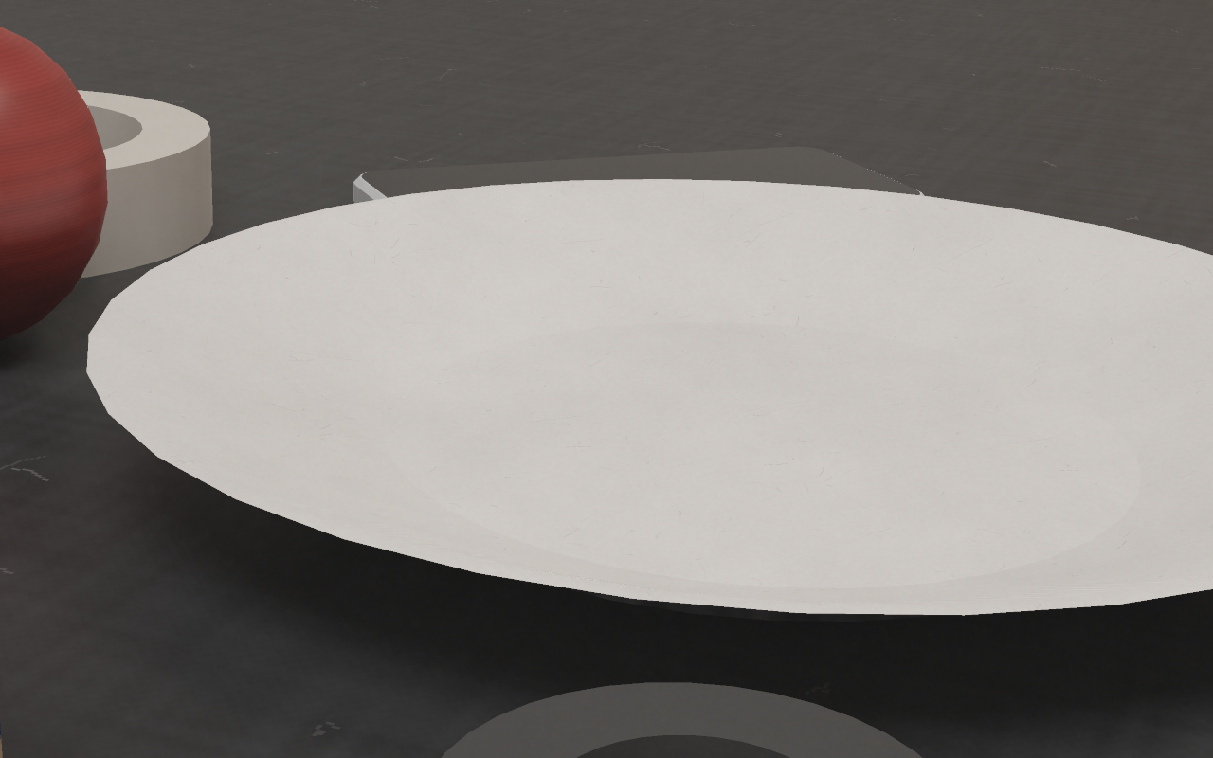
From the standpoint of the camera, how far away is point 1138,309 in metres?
0.407

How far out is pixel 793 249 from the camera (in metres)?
0.445

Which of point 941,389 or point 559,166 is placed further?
point 559,166

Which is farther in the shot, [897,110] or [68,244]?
[897,110]

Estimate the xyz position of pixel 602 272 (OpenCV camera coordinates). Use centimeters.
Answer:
(-0.1, -2.3, 43.5)

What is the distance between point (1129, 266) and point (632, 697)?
0.225 m

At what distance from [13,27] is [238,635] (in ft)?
1.792

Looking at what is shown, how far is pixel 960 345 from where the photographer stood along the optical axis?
41.2cm

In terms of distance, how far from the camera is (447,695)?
10.65 inches

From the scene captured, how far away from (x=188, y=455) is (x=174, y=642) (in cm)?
2.7

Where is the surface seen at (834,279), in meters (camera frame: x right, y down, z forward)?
(0.050, -0.022, 0.437)

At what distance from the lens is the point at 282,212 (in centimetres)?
51.6

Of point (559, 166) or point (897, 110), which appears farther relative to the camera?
point (897, 110)

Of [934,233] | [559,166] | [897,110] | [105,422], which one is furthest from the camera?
[897,110]

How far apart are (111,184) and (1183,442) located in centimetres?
24.1

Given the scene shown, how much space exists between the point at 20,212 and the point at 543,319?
0.351 feet

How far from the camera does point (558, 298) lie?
424 mm

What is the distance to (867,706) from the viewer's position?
27.2 centimetres

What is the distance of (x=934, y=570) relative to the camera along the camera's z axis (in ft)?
1.003

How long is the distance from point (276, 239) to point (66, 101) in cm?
4.9

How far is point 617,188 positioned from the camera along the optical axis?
0.458 metres

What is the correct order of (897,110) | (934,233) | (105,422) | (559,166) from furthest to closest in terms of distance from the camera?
(897,110)
(559,166)
(934,233)
(105,422)

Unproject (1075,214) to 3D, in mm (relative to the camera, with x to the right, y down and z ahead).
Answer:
(127, -45, 545)
